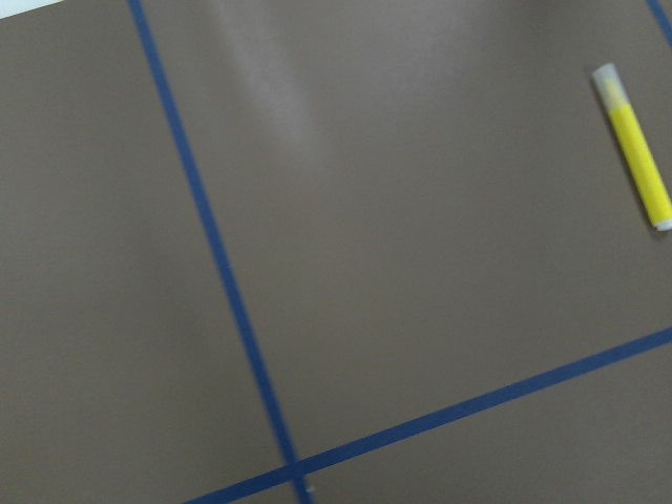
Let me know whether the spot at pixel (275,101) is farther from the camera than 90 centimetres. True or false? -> False.
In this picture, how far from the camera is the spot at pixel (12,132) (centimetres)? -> 37.8
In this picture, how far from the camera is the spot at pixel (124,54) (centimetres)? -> 38.7
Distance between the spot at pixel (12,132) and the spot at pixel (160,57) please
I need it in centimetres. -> 12.9
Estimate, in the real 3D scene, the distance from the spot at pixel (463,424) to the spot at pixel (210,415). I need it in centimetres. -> 18.0
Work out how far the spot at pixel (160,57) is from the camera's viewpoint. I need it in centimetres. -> 38.7
